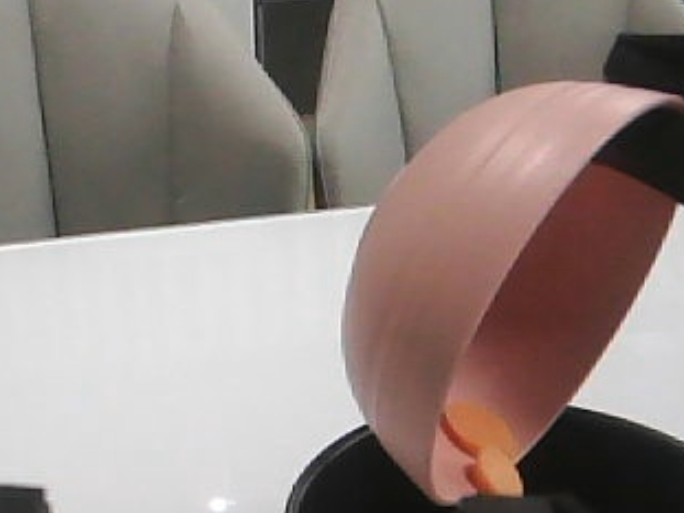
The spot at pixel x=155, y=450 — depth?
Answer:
0.566 m
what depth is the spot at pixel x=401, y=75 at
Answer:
1.141 m
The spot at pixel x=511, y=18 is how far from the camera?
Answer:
1.191 m
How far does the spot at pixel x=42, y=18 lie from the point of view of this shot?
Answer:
1.058 m
